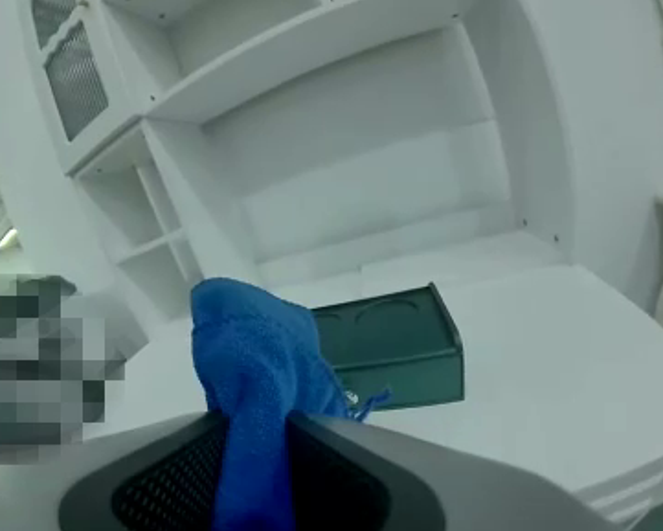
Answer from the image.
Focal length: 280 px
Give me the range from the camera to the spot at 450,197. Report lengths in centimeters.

Roughly 68.9 cm from the viewpoint.

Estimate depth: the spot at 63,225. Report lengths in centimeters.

Maybe 86.6 cm.

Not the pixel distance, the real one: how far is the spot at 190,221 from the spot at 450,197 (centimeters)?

approx 61.7 cm

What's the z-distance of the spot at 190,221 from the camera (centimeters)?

The depth is 52.4 cm.

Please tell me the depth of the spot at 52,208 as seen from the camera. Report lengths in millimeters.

About 843 mm.

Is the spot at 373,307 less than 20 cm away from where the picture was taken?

No.

